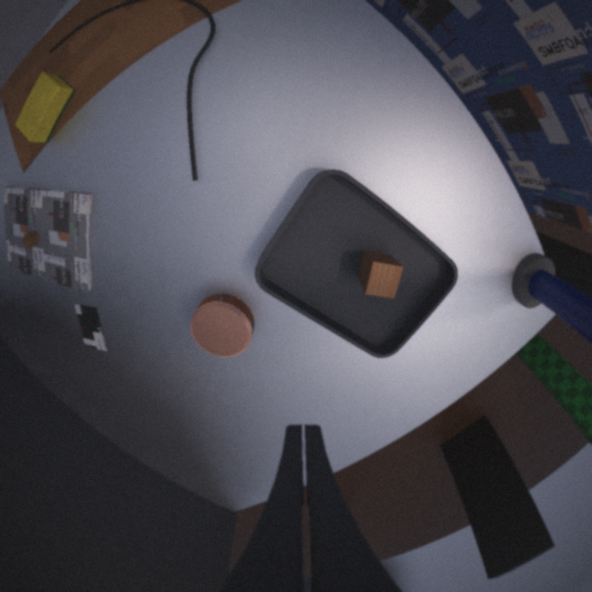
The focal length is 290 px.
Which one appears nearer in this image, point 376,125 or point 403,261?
point 376,125

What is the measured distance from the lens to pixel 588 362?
1367 millimetres

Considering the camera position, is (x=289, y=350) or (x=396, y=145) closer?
(x=396, y=145)

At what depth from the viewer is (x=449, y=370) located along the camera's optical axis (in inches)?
17.18

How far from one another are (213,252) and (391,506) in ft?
8.75

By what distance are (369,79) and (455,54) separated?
0.38 m

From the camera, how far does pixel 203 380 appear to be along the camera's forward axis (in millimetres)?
449

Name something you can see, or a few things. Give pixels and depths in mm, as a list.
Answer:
- block (380, 274): 316 mm
- tray (334, 259): 361 mm
- card (91, 327): 415 mm
- sponge (44, 107): 233 mm
- cylinder (31, 239): 320 mm
- can (222, 325): 365 mm

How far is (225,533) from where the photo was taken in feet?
1.92

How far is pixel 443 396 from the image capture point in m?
0.46

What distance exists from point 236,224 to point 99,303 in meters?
0.27

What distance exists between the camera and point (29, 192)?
308 millimetres

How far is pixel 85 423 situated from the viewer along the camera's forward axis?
0.52 meters

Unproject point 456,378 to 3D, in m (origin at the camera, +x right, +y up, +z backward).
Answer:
(0.281, -0.146, -0.445)

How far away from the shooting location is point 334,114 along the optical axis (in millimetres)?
292

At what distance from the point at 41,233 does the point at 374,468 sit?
2.09 metres

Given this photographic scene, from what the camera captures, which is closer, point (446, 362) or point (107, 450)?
point (446, 362)

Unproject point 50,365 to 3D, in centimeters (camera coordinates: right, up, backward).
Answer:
(-53.4, -15.0, -46.2)
